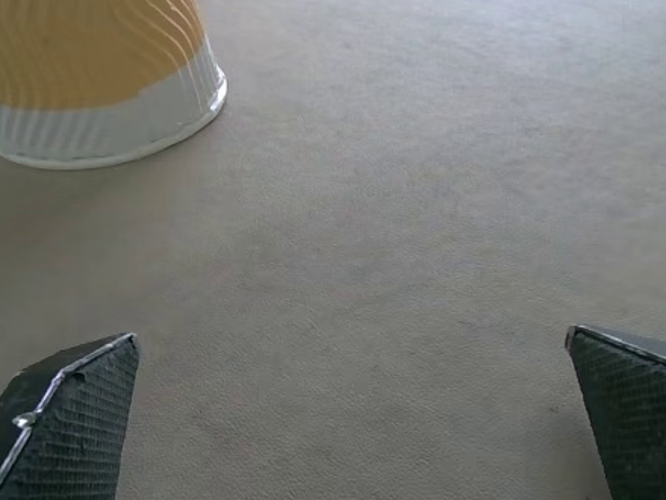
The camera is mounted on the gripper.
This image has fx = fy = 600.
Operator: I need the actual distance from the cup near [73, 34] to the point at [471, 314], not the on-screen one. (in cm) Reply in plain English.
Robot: I'd say 11.6 centimetres.
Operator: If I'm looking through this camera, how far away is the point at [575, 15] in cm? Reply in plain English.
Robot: Around 21.6 centimetres.
